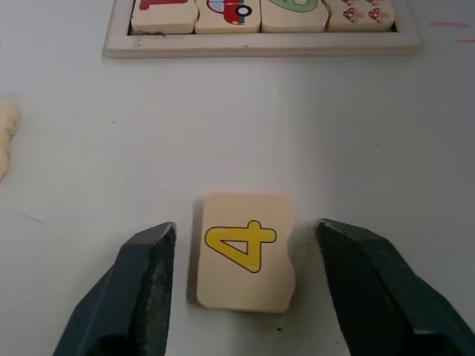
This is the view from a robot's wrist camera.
I'm trying to tell which is farther from the camera, the tile located at [246, 274] or the puzzle board located at [204, 24]. -> The puzzle board.
width of the tile located at [246, 274]? I need it in millimeters. -> 25 mm.
